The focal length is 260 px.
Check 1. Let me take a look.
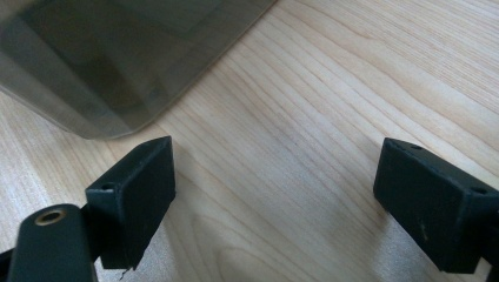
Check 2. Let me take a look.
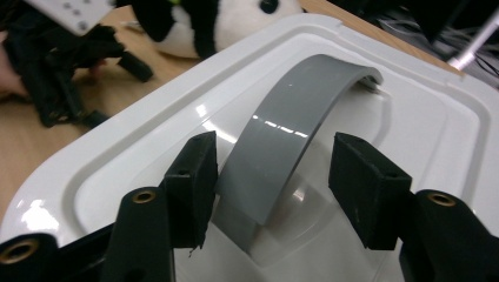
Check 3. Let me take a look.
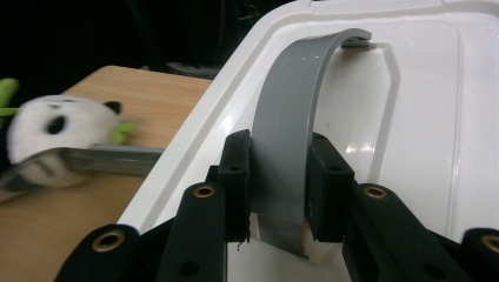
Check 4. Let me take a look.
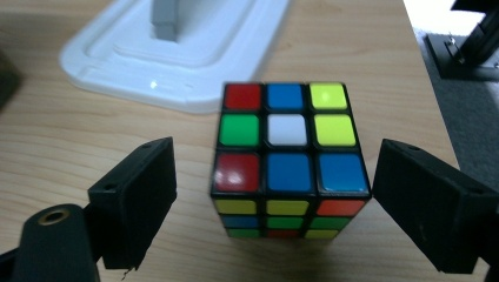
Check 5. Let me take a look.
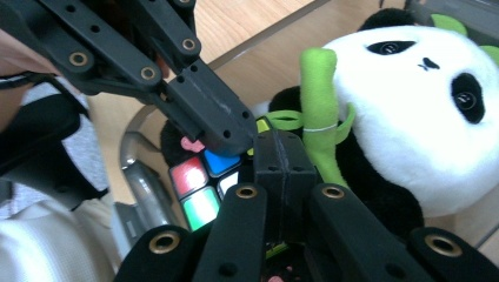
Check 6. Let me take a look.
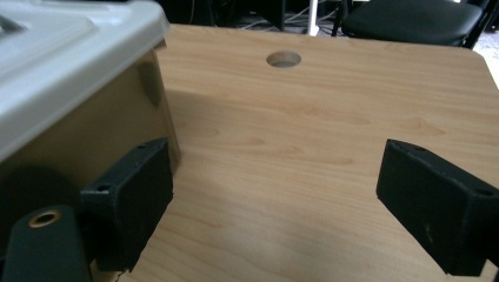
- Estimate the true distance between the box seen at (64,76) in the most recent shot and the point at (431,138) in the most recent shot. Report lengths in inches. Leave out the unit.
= 11
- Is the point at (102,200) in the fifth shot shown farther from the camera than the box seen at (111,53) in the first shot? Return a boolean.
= True
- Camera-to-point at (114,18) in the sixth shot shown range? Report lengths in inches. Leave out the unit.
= 6
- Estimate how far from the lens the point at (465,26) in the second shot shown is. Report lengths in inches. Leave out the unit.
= 65
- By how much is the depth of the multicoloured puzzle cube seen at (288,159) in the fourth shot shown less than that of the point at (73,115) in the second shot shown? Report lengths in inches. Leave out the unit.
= 6
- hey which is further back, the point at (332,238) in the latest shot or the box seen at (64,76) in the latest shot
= point at (332,238) in the latest shot
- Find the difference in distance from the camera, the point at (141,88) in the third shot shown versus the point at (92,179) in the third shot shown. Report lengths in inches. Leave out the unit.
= 7
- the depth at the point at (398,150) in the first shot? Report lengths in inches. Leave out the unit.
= 3
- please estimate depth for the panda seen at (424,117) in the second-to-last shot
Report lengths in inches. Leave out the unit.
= 5
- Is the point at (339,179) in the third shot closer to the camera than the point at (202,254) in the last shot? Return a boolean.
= True
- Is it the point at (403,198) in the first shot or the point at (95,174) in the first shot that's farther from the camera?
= point at (95,174) in the first shot
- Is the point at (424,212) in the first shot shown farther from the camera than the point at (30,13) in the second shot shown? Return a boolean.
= False
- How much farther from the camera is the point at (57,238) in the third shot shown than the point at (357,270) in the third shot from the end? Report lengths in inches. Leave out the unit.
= 7
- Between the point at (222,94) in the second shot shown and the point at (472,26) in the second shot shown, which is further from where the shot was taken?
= point at (472,26) in the second shot shown
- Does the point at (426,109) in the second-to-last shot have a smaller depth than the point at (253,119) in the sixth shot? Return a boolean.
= True
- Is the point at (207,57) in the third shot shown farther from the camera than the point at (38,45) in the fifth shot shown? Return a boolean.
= True
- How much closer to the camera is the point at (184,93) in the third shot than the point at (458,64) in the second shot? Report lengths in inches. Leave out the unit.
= 38
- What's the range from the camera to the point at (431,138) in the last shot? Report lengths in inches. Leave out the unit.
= 9
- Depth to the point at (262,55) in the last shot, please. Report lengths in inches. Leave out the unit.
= 15
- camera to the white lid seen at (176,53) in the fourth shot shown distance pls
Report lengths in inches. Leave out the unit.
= 8
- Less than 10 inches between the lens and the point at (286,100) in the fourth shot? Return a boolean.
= True
